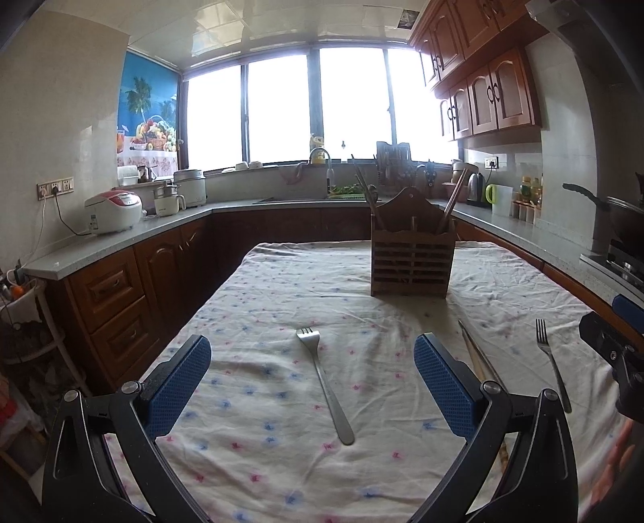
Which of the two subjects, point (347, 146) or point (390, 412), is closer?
point (390, 412)

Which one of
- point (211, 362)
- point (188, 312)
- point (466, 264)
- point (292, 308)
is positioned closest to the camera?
point (211, 362)

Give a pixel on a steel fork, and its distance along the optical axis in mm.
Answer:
(326,386), 232 mm

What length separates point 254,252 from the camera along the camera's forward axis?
2.237 ft

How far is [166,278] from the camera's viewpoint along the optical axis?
1083mm

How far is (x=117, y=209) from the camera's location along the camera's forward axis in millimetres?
905

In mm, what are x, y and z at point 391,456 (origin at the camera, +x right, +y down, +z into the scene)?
(65, 155, 147)

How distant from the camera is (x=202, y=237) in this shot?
55.67 inches

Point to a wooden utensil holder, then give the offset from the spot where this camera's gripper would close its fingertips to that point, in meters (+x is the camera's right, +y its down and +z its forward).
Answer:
(411,258), offset (0.168, -0.044, 0.254)

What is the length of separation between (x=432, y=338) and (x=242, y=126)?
7.794 feet

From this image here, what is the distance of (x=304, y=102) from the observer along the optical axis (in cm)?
186.7

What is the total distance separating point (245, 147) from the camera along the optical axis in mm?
2043

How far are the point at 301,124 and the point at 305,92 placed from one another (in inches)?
12.89

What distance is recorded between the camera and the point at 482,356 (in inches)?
9.44

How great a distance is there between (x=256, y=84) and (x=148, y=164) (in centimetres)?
121.8

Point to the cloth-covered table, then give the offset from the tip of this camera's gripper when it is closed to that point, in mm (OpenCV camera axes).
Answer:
(282, 290), offset (-50, 13, 321)

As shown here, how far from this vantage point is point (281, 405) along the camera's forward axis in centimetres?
21.1

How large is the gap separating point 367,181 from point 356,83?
956 mm

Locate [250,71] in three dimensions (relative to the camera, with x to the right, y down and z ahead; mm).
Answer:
(-565, -1831, 1798)

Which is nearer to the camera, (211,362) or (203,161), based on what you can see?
(211,362)
